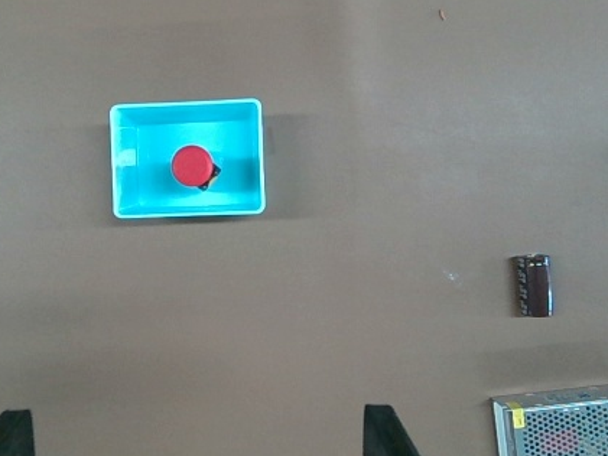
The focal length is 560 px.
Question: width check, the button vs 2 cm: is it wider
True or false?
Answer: true

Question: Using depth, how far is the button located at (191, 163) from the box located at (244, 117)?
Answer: 9.5 cm

